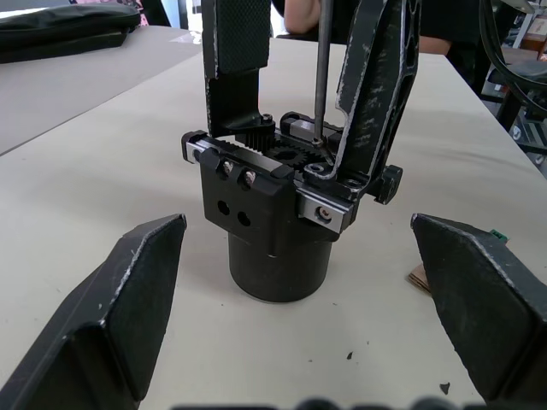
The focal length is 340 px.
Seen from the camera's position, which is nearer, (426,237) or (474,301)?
(474,301)

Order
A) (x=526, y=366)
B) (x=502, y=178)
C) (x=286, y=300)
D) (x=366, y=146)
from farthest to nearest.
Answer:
(x=502, y=178) → (x=286, y=300) → (x=366, y=146) → (x=526, y=366)

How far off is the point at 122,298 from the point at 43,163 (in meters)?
0.23

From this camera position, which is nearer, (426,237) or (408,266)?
(426,237)

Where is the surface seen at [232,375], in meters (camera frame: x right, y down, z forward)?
(-0.015, 0.063, 0.124)

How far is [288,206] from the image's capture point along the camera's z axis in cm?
11.2

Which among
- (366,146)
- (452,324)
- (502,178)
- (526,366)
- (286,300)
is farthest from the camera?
(502,178)

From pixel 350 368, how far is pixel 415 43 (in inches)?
4.39

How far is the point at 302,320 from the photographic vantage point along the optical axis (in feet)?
0.48

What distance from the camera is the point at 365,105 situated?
0.10m

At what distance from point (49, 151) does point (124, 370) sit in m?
0.25

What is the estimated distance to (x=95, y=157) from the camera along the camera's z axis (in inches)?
9.97

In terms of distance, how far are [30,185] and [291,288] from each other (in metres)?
0.19

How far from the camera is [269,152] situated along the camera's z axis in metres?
0.14

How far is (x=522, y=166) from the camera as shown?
255mm

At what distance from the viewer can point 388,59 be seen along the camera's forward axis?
0.297ft

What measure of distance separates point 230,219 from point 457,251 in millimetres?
74

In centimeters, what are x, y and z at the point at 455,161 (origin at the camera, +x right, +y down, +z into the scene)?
(13.7, -3.2, 26.3)

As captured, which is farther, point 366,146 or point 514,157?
point 514,157

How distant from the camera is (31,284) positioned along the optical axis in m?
0.15

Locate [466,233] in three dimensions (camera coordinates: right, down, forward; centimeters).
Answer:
(4.4, 0.7, 7.9)

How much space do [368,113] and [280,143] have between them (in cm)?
5.2

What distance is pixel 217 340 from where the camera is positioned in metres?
0.14
